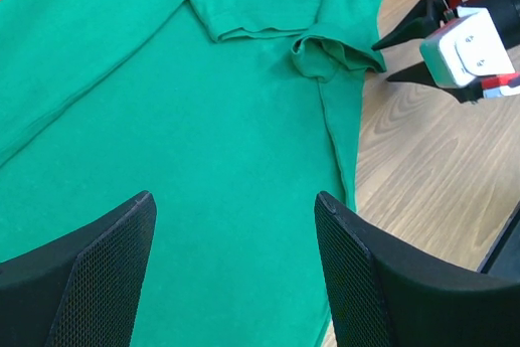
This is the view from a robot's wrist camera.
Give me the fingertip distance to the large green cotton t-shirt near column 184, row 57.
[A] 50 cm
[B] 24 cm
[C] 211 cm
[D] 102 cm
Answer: B
